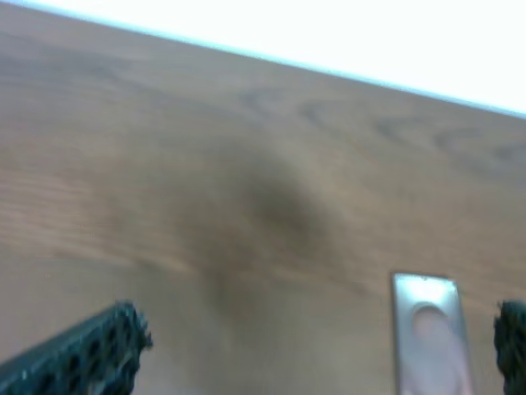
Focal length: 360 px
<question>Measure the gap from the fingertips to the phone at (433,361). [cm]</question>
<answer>31.3 centimeters.</answer>
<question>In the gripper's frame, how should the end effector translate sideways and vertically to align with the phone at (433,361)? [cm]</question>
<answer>Right by 12.2 centimeters / down by 22.9 centimeters.</answer>
